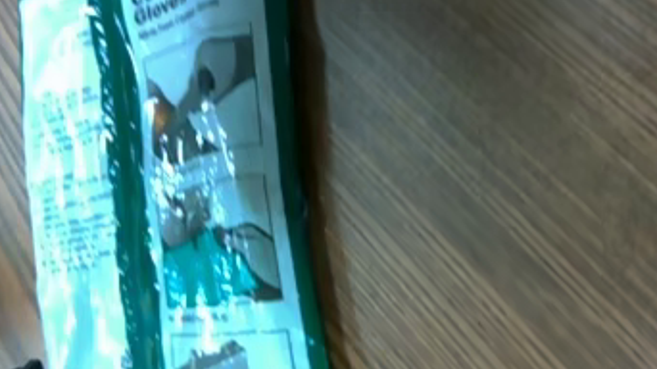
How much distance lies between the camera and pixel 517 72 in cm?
16.5

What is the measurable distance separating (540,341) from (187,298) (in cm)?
11.2

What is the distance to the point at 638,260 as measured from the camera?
151 millimetres

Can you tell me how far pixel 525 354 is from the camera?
166mm

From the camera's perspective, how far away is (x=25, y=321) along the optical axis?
27.8 cm

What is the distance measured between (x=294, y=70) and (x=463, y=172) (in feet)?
0.215

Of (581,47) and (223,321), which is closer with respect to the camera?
(581,47)

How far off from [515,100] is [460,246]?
0.043 metres

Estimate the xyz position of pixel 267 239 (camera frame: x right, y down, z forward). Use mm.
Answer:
(-18, 16, 189)

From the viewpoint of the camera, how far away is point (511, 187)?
0.546 feet

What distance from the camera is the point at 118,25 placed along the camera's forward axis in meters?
0.225

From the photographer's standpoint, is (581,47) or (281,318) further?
(281,318)

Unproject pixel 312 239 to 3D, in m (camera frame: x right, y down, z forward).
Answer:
(-0.005, 0.017, 0.199)

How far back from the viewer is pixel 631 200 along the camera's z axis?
0.152 meters

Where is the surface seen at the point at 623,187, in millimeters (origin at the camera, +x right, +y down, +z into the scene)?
(74, 1, 152)

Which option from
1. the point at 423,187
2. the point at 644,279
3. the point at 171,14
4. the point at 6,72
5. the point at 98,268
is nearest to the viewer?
the point at 644,279

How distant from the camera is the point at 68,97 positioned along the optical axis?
241 millimetres

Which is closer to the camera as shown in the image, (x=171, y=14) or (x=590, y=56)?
(x=590, y=56)

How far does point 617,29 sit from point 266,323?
12.7 centimetres

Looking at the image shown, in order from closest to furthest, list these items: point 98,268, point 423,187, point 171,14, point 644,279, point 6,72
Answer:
point 644,279 → point 423,187 → point 171,14 → point 98,268 → point 6,72

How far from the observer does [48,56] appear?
246 mm

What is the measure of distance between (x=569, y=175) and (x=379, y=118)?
57 mm

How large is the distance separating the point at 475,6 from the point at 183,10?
9.5cm
